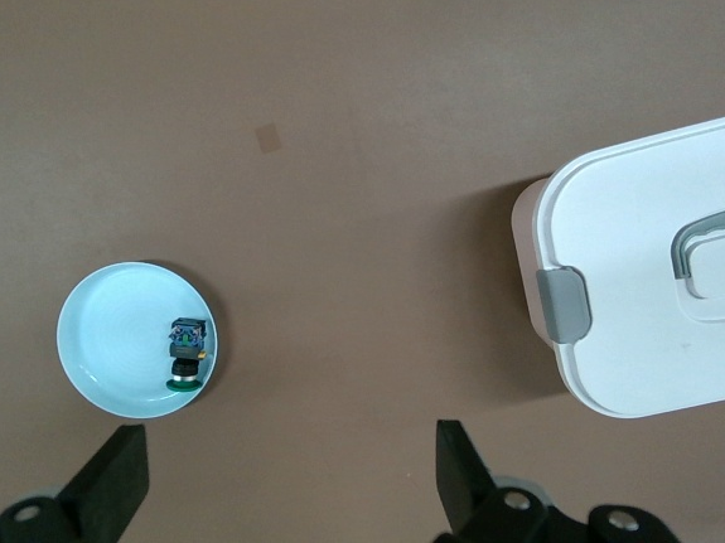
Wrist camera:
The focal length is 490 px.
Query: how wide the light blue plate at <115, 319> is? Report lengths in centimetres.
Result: 18.4 cm
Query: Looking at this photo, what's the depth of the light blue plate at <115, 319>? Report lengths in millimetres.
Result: 571 mm
